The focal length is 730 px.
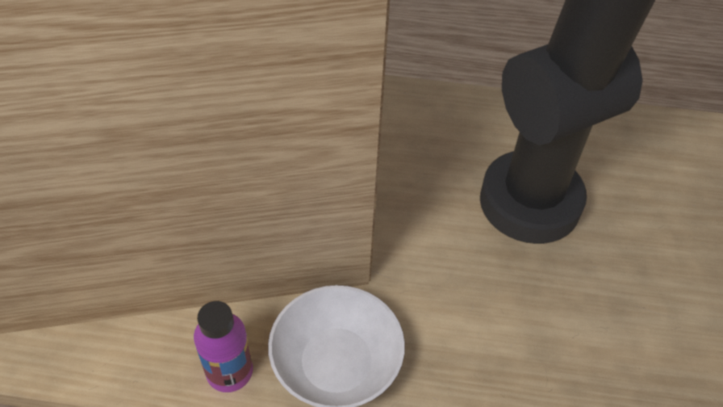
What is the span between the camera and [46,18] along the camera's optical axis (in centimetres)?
45.4

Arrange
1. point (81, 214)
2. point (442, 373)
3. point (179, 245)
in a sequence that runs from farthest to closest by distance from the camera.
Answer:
1. point (442, 373)
2. point (179, 245)
3. point (81, 214)

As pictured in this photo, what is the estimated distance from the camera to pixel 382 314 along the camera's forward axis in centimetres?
71.8

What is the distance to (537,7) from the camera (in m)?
2.063

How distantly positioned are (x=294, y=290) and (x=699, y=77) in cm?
154.8

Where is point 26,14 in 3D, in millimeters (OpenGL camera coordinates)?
(-207, 117, -449)

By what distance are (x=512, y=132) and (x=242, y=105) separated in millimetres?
469

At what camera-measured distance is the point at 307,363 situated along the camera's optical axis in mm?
710

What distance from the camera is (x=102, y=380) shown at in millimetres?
698

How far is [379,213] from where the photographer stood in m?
0.831

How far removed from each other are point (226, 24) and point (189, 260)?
0.275 metres

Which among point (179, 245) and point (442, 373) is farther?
point (442, 373)

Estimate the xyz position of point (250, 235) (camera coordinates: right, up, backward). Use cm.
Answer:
(-10.2, -2.9, -66.8)

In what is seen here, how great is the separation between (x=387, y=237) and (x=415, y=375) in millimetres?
167

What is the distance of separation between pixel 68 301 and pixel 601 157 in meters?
0.628

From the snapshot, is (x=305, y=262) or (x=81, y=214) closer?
(x=81, y=214)

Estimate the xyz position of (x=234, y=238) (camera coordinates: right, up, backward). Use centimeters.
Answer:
(-11.7, -3.2, -66.8)

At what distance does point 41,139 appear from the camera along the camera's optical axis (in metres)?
0.532

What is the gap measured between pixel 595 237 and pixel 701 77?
1.304 meters

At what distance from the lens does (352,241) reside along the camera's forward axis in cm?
70.4

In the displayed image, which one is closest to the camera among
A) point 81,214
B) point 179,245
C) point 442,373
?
point 81,214

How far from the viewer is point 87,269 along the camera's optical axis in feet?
2.186

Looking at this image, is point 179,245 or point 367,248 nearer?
point 179,245
